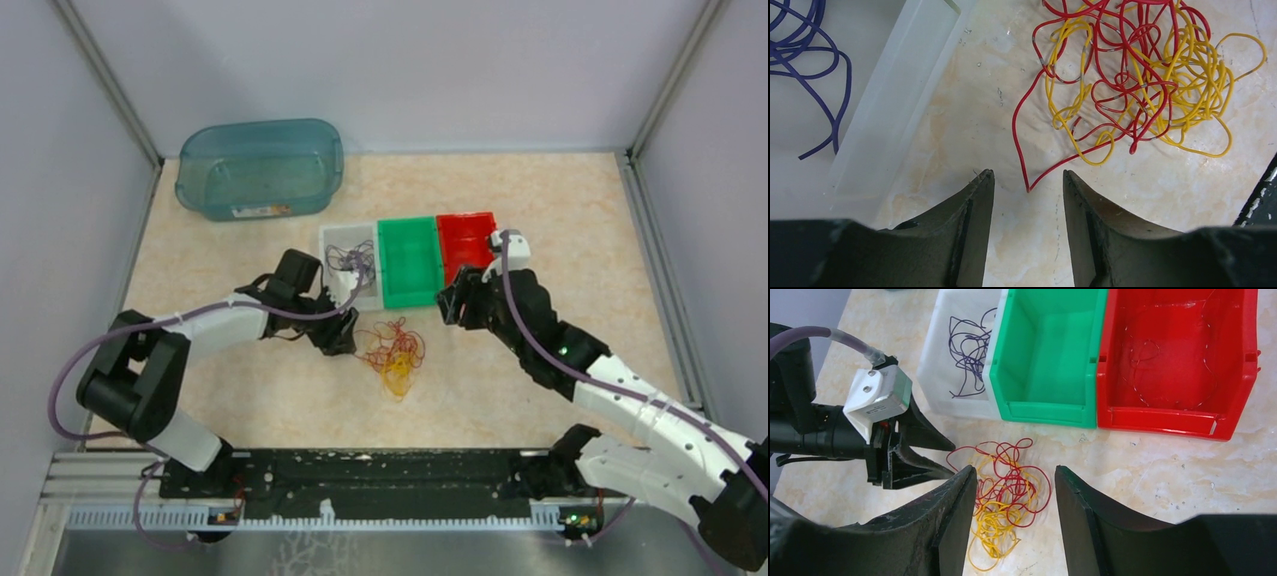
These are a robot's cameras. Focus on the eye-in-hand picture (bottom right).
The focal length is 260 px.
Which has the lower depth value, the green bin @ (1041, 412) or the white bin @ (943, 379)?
the green bin
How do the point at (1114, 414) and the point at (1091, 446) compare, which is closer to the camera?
the point at (1114, 414)
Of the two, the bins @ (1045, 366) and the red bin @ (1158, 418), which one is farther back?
the bins
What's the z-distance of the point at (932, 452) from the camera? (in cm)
41.3 cm
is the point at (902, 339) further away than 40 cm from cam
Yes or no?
yes
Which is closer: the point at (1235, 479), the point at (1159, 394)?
the point at (1235, 479)
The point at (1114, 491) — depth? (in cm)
29.1 cm
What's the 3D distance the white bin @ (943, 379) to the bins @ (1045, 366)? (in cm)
15.1 cm
